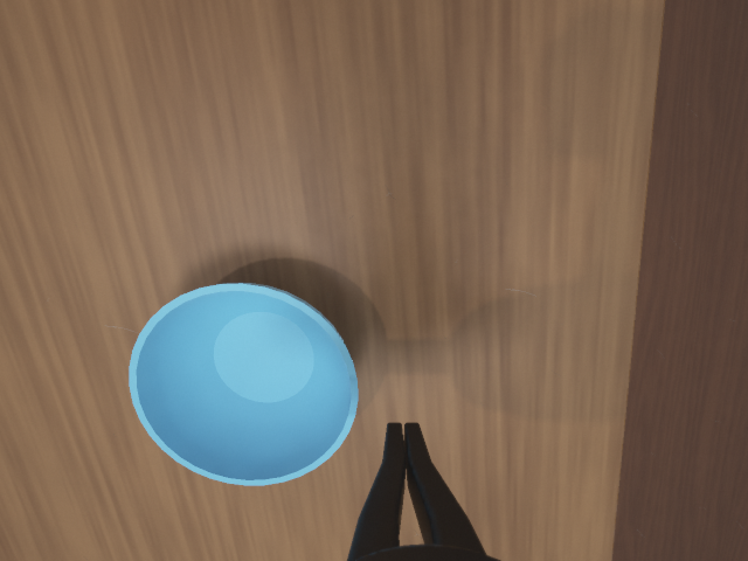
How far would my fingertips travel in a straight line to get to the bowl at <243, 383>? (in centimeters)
9 cm
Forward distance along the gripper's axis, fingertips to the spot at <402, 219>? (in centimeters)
6 cm
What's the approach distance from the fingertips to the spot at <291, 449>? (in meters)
0.04 m
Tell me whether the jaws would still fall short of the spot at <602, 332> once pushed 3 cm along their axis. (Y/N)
Y
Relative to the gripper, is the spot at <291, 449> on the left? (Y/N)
Y
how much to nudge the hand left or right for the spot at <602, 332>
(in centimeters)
right: 10 cm
